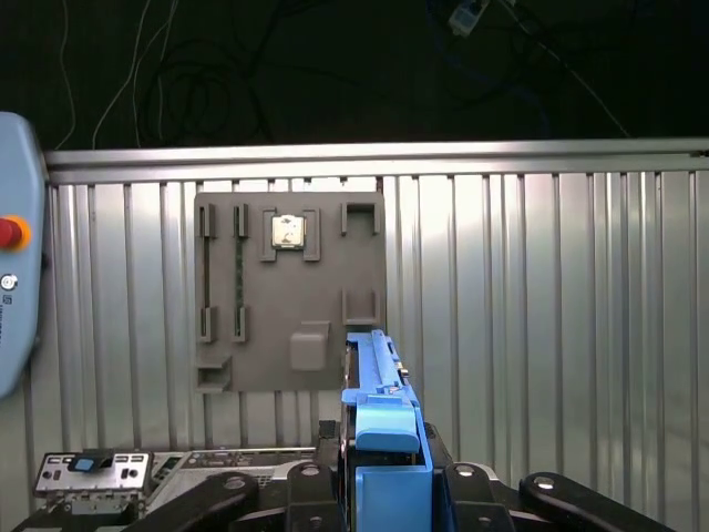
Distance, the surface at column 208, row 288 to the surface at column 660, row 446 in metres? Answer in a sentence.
I get 0.547 m.
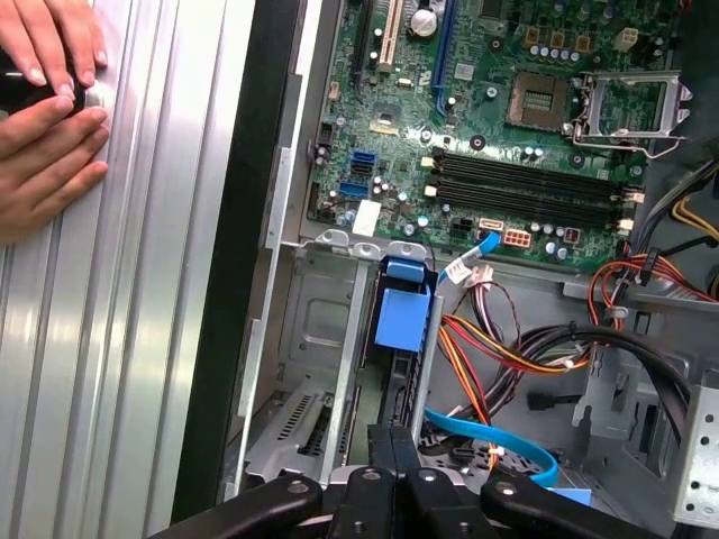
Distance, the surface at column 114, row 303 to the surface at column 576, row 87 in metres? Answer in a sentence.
I get 0.410 m.
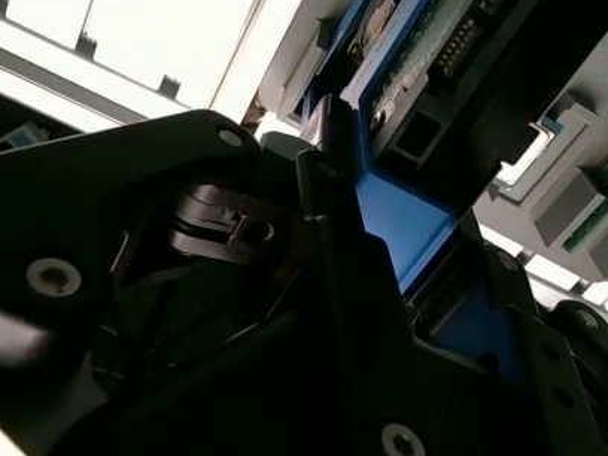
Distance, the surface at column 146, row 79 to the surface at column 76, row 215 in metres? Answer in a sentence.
I get 0.208 m.
